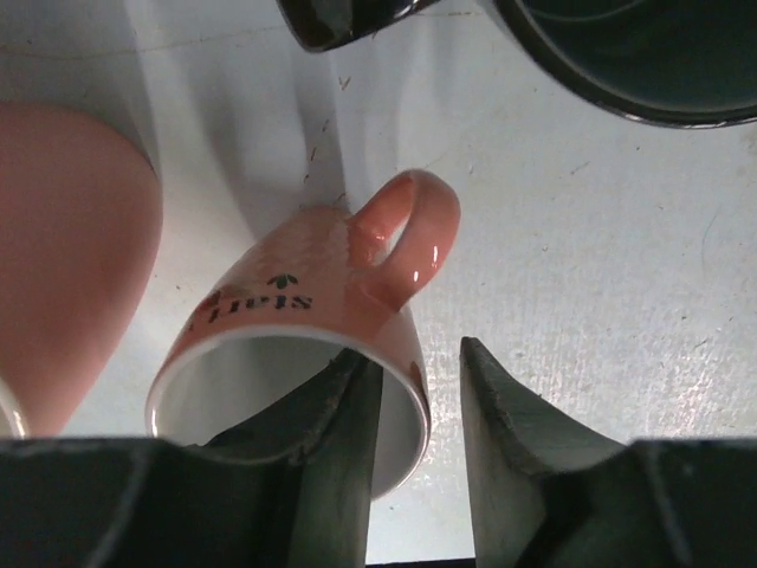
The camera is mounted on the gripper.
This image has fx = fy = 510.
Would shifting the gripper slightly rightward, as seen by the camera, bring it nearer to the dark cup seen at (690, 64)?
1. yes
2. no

1

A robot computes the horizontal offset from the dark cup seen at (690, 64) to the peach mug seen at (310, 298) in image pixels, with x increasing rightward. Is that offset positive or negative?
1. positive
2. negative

2

